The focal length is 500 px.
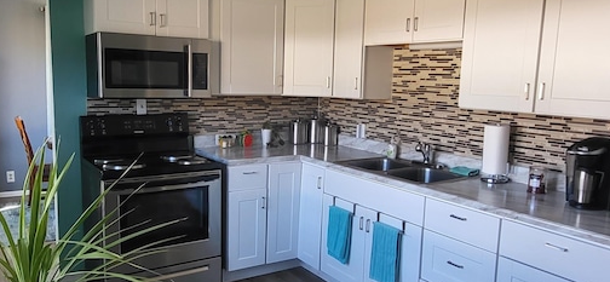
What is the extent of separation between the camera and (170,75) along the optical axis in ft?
10.8

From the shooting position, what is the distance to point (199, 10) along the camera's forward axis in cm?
337

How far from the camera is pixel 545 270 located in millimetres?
2125

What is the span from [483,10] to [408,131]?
1.08 metres

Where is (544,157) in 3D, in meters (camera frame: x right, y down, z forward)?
(1.31, 0.09, 2.75)

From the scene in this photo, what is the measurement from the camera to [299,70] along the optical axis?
3757mm

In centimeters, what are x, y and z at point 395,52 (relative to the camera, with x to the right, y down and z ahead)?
(64, -63, 356)

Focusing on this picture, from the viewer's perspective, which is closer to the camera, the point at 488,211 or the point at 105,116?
the point at 488,211

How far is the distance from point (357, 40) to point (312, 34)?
0.41m

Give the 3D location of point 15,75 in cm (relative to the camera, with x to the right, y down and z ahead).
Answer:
(-319, -72, 540)

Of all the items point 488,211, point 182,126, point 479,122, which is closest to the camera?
point 488,211

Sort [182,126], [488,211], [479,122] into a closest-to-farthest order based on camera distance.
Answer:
[488,211], [479,122], [182,126]

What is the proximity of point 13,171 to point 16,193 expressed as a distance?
0.26 meters

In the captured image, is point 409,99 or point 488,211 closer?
point 488,211

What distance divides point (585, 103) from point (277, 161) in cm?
189

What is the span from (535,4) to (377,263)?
1604 millimetres

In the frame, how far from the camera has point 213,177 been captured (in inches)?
126

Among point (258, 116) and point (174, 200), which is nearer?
point (174, 200)

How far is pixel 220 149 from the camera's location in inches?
146

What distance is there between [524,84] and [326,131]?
183 cm

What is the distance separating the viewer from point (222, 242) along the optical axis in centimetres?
336

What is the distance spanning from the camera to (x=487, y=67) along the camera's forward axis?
2.66 meters

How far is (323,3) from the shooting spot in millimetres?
3636
